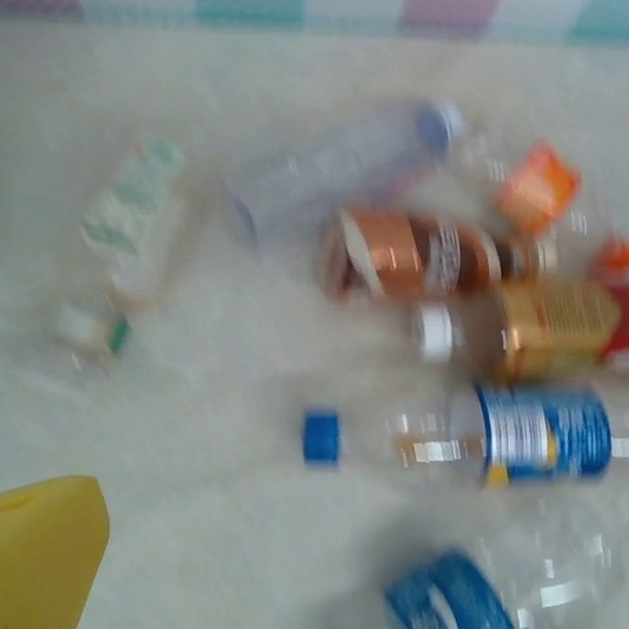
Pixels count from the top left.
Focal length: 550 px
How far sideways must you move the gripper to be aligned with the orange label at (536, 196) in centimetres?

11.4cm to the right

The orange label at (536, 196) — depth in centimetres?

37.7cm

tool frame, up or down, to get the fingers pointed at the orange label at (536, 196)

down

